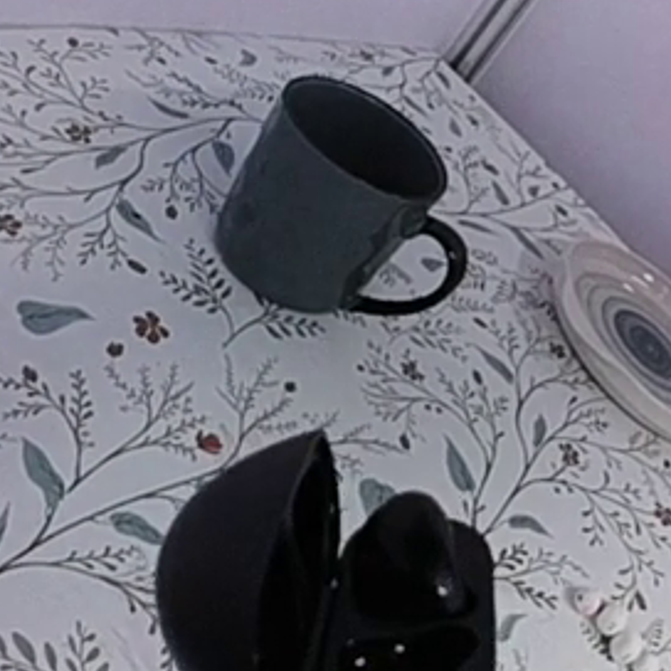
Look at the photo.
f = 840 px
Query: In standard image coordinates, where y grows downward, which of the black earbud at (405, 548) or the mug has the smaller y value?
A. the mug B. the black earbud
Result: A
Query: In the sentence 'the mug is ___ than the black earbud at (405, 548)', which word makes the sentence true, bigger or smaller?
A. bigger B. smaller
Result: A
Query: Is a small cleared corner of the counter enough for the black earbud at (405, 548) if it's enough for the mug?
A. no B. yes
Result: B
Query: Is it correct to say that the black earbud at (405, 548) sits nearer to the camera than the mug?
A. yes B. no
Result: A
